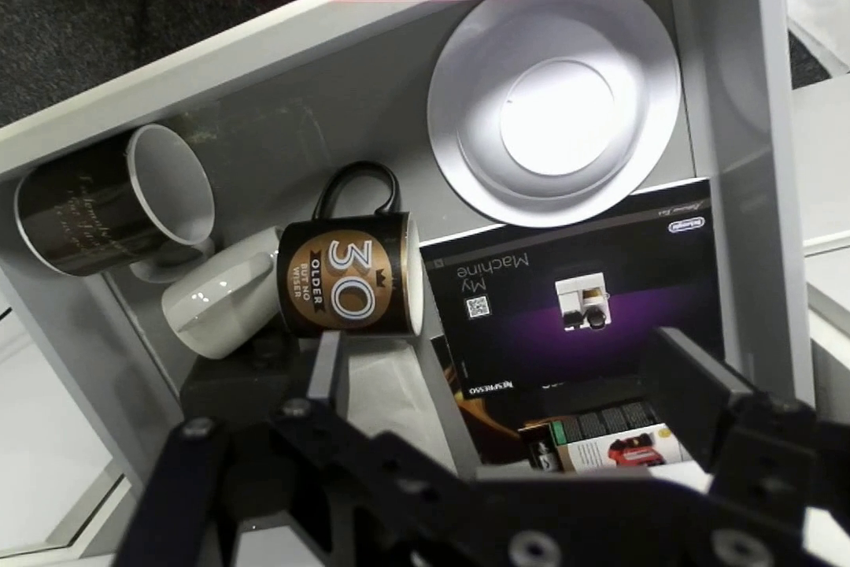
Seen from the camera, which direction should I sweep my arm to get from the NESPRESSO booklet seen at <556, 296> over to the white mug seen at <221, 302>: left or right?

Left

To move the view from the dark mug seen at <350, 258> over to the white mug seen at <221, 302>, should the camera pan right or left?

Left

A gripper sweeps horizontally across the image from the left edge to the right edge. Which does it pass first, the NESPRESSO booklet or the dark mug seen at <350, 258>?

The dark mug

